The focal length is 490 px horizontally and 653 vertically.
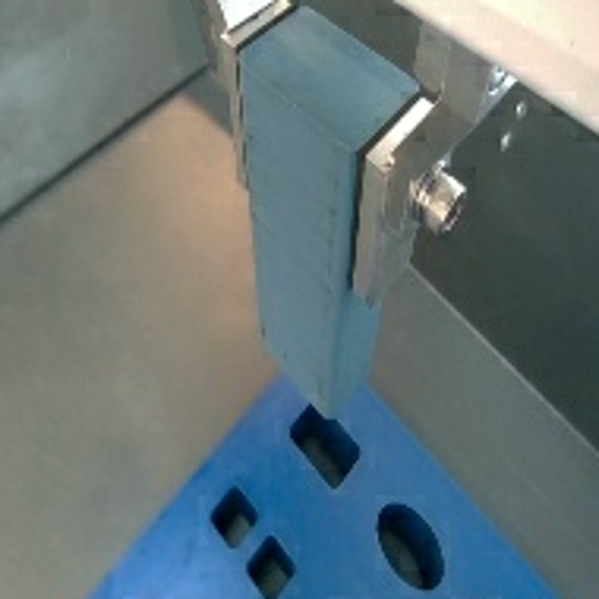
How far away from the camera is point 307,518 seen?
0.305 meters

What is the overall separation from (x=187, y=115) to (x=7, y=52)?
17.0 centimetres

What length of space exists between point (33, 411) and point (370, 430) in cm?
26.0

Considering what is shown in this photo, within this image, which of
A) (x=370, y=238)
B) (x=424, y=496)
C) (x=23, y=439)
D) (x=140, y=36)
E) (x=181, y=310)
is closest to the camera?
(x=370, y=238)

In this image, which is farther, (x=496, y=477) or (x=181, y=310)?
(x=181, y=310)

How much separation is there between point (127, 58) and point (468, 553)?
1.528ft

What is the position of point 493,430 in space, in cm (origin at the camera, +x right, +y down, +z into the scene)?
(15.4, 7.8, 39.0)

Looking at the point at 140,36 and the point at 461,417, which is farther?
the point at 140,36

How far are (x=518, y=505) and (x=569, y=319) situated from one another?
110mm

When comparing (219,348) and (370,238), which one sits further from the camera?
(219,348)

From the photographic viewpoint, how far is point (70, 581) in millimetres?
327

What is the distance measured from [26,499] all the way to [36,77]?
297 millimetres

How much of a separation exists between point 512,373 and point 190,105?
37.8 centimetres

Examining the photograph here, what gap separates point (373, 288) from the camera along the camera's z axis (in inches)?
5.27

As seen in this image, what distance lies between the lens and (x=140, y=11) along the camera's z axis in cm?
51.5

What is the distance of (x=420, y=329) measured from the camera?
0.427m

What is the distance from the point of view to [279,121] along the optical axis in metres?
0.122

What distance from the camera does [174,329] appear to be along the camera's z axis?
41.4cm

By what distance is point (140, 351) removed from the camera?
40.4 cm

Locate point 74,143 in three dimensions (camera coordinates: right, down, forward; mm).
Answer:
(-223, -116, 485)

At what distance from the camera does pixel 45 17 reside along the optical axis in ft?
1.536

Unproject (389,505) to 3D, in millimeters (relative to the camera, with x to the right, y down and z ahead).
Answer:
(58, 100, 314)

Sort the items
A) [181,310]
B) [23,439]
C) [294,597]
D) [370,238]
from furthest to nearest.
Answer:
[181,310]
[23,439]
[294,597]
[370,238]
